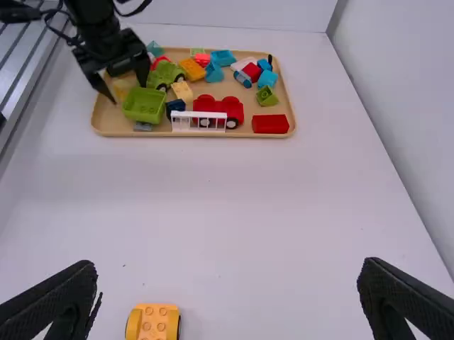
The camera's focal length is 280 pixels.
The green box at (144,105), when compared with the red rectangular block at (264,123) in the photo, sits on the left.
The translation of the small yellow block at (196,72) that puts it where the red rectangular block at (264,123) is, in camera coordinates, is 5.2 inches to the right, 4.6 inches down and 2.5 inches back.
